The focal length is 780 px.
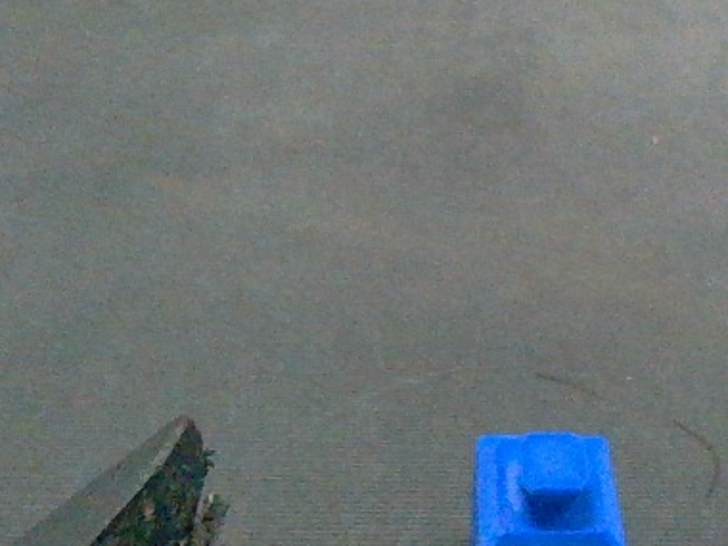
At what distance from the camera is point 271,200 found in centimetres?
50.0

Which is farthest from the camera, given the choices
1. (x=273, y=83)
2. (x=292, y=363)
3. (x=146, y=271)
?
(x=273, y=83)

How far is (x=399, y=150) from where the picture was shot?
540 mm

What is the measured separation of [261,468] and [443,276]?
150mm

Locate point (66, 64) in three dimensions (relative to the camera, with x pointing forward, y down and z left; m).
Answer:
(0.663, -0.168, 0.236)

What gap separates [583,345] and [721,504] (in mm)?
105

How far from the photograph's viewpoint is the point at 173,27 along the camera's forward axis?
28.05 inches

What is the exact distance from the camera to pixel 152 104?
60.5 cm

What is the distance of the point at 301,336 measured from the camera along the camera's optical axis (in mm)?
404

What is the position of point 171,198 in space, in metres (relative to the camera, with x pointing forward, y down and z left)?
(0.507, -0.047, 0.119)

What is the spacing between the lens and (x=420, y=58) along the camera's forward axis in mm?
651

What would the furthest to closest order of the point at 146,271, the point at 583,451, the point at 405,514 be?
the point at 146,271, the point at 405,514, the point at 583,451

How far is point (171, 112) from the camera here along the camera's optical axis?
23.37 inches

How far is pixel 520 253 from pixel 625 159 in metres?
0.135

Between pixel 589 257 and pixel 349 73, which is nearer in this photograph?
pixel 589 257

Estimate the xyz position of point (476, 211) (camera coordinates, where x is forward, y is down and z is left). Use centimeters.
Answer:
(48.0, -3.8, -7.0)

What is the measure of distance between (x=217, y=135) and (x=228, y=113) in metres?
0.030

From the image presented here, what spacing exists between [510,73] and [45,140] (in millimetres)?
348

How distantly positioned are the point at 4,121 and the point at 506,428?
438 mm

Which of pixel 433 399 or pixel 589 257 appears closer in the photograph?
pixel 433 399

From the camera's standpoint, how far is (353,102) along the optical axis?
59.4 centimetres

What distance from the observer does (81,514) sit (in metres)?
0.083

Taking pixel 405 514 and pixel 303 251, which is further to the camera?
pixel 303 251
